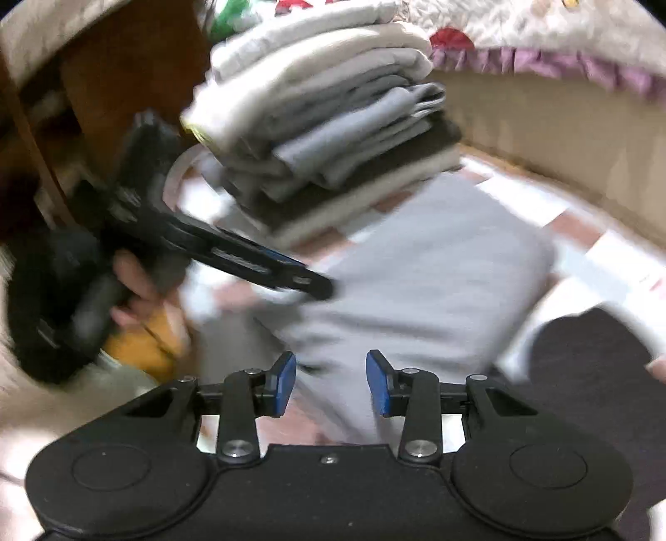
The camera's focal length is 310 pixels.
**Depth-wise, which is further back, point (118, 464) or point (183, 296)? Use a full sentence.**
Of point (118, 464) and point (183, 296), the more remote from the camera is point (183, 296).

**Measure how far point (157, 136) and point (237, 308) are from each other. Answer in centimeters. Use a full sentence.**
Point (237, 308) lies at a distance from point (157, 136) of about 20.6 centimetres.

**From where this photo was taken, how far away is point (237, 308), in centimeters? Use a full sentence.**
From where the picture was taken, point (237, 308) is about 33.5 centimetres away.

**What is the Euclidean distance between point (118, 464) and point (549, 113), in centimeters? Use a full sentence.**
A straight line from point (118, 464) to point (549, 113) would be 54.8 centimetres long.

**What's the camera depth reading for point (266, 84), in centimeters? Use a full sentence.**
In this image, the depth of point (266, 84) is roughly 27.5 centimetres.

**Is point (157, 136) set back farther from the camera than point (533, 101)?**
no

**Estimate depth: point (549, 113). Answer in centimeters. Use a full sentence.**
The z-distance from the camera to point (549, 113) is 32.3 centimetres.

